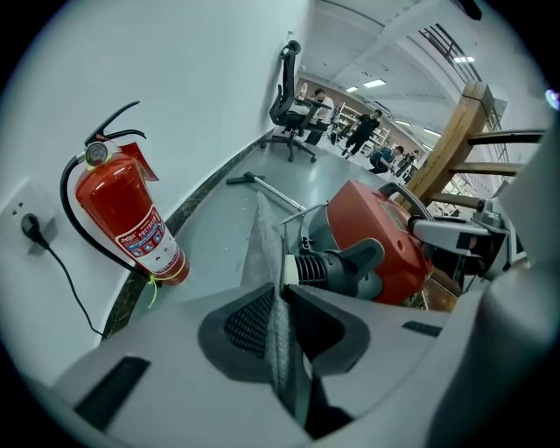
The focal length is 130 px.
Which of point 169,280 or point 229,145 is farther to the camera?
point 229,145

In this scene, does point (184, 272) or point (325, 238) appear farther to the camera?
point (184, 272)

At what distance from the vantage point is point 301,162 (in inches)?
55.73

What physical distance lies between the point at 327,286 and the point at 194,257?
19.74 inches

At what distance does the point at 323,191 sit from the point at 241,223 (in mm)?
801

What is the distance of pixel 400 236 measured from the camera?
0.408 feet

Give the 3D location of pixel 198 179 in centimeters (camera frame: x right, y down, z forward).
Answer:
(-39.1, -20.2, 55.7)

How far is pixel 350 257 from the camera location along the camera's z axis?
0.422 ft

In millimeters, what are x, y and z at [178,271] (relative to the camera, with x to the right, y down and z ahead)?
(-316, 154, 335)

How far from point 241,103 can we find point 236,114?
0.255ft

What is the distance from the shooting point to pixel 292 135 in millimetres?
1381

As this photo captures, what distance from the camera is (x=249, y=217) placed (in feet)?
2.144

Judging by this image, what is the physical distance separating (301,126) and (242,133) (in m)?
0.595

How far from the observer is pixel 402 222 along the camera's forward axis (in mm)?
164

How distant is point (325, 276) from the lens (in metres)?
0.122

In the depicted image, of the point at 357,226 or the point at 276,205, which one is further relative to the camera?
the point at 276,205

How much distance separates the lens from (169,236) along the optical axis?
281mm
